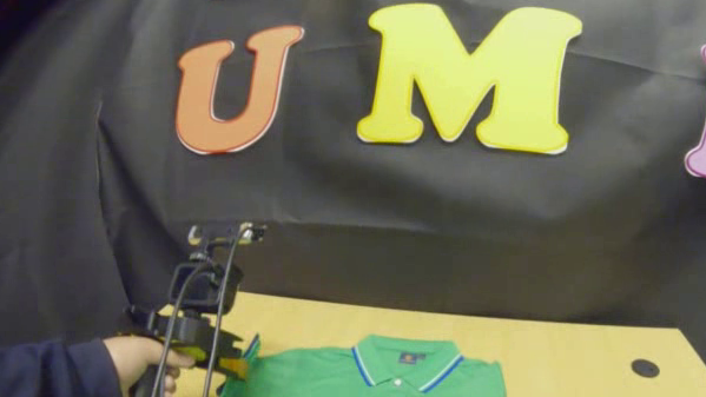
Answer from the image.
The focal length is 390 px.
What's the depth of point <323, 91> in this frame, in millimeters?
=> 695 mm
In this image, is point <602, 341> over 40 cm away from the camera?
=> Yes
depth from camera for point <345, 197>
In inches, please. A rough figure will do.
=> 28 in
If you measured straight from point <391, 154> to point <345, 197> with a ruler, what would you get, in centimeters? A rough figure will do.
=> 12 cm
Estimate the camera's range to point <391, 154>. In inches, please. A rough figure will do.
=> 26 in
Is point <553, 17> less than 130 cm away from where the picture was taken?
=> Yes
